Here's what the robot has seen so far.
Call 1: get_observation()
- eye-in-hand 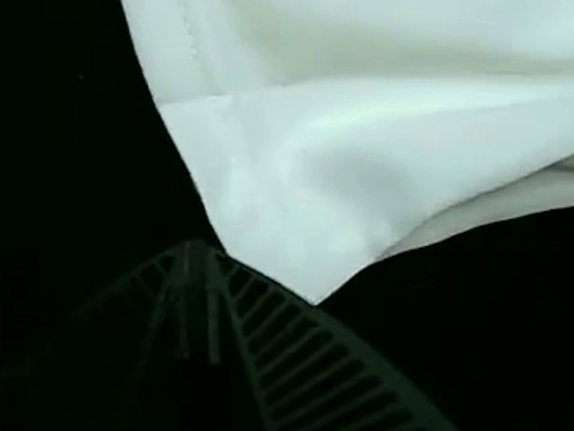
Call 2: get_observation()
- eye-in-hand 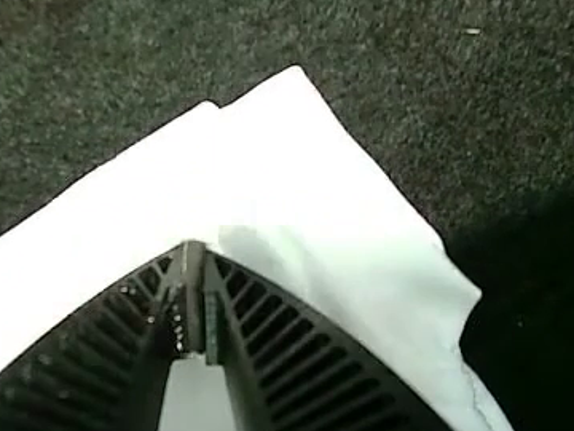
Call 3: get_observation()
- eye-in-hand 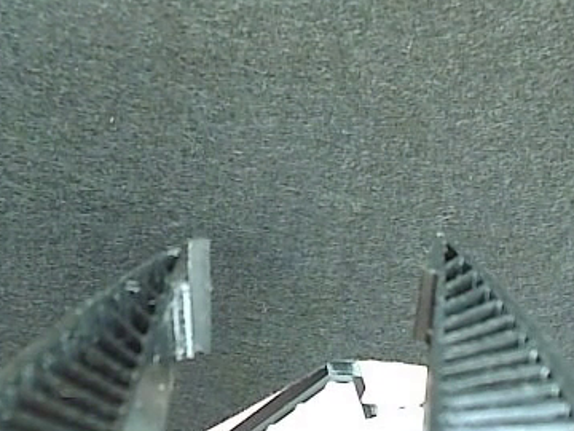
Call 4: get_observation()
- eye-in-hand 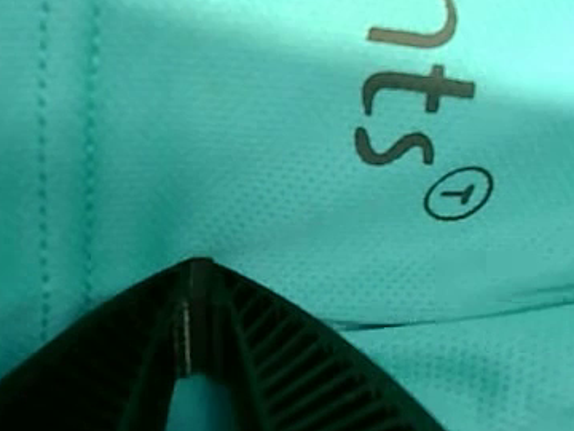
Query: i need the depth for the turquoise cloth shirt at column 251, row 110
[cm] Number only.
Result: 12.2
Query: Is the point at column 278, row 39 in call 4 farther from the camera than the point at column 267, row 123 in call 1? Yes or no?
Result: no
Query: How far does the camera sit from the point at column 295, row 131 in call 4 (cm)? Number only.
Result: 12.5
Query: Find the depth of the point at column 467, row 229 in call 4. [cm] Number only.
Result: 14.2
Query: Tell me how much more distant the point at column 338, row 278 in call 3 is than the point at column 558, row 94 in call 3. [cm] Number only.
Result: 3.2
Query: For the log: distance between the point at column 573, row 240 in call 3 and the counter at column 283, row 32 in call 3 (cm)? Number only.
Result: 11.7
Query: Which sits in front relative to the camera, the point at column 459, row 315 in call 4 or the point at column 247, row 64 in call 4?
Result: point at column 247, row 64 in call 4
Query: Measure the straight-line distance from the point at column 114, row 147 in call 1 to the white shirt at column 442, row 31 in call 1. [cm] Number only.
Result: 8.0
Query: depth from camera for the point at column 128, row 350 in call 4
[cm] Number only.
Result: 10.4
